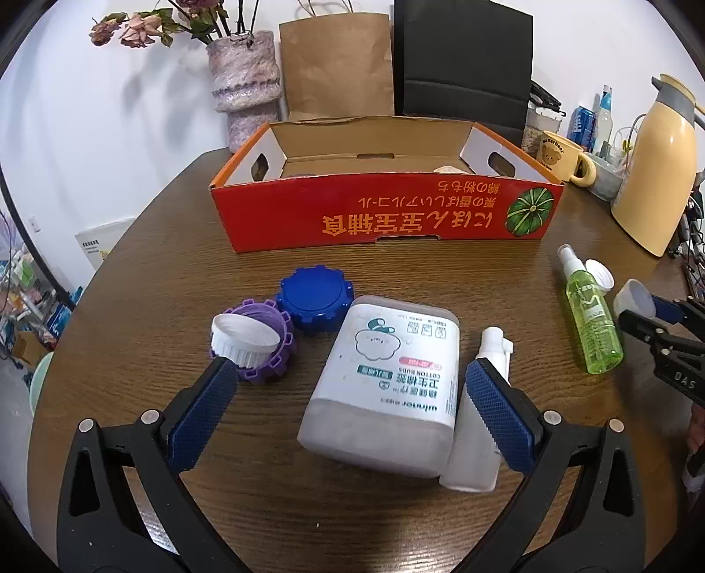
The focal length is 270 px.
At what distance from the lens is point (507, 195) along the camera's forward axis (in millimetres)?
200

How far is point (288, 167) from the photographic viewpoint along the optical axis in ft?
1.207

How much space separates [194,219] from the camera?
29.0 centimetres

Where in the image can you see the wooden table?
(265, 507)

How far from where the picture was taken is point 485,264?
215 millimetres

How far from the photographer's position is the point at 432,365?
11.1 cm

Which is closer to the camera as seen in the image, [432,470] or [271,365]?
[432,470]

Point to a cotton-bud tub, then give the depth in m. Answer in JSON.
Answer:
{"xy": [388, 379], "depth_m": 0.107}

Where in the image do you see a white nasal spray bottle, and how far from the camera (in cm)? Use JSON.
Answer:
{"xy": [478, 437], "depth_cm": 9.8}

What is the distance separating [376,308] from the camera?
0.135 metres

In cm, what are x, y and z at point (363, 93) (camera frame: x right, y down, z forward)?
(2.4, -33.1, 40.1)

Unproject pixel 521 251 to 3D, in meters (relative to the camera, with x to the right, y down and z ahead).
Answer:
(0.168, -0.027, 0.228)

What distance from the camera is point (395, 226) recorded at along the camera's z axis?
22.3 centimetres

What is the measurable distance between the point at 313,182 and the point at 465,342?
15.3 cm

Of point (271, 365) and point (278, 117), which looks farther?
point (278, 117)

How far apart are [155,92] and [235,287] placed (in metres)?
0.604

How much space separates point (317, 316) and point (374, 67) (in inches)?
17.75

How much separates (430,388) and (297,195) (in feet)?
0.522

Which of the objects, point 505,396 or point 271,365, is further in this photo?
point 271,365

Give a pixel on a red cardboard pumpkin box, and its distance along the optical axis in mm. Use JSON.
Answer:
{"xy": [384, 212], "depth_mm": 211}

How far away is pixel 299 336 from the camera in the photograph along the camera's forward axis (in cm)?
17.3
